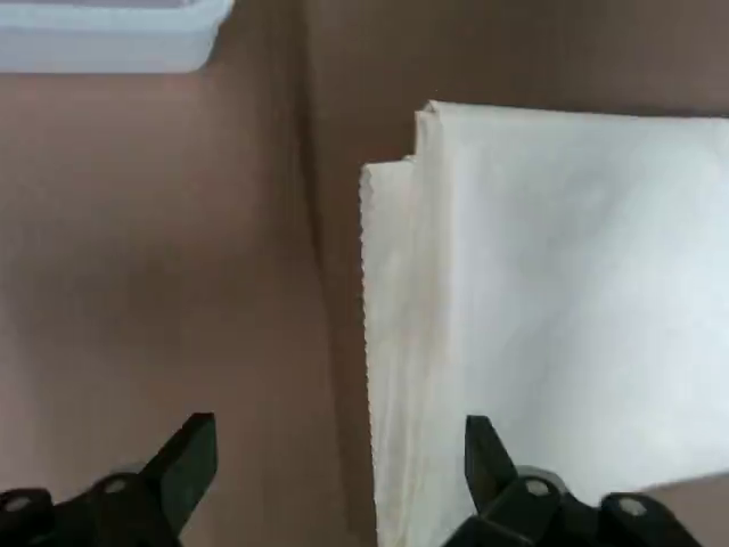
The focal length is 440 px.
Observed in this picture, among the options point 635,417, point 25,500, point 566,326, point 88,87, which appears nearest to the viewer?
point 25,500

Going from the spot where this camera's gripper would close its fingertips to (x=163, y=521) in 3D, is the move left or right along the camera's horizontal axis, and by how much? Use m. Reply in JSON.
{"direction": "left", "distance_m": 0.029}

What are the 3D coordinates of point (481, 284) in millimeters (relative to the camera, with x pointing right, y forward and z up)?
(59, 226, -2)

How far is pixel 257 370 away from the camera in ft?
0.700

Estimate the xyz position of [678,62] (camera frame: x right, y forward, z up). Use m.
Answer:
(0.171, 0.241, 0.120)

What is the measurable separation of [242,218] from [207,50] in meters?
0.067

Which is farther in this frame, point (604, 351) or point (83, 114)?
point (604, 351)

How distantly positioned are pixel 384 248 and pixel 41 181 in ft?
0.465

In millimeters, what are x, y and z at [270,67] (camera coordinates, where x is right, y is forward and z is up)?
(-39, 180, 87)

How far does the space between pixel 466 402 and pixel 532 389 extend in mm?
44

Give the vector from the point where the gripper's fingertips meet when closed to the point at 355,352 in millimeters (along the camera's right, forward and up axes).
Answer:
(3, 70, 13)

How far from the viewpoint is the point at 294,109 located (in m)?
0.188

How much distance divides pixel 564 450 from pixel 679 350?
0.100 metres

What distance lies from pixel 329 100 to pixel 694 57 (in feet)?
0.686

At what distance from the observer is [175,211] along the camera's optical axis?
0.607ft

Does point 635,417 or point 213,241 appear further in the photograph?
point 635,417

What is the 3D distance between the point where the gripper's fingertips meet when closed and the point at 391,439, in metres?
0.089

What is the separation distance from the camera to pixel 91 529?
0.083 meters

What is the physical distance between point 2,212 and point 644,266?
313mm

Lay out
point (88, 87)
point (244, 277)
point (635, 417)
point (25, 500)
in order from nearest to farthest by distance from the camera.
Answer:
point (25, 500) → point (88, 87) → point (244, 277) → point (635, 417)

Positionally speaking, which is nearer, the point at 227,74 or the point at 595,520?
the point at 595,520

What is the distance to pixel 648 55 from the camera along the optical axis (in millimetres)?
235

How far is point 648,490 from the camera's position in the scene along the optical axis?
0.312 m

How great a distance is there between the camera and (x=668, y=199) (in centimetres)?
24.7

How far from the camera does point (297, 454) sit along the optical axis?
0.757 feet

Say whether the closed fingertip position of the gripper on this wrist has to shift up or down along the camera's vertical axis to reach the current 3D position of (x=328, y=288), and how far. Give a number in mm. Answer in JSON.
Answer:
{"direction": "up", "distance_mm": 46}

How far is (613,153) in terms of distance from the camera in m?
0.229
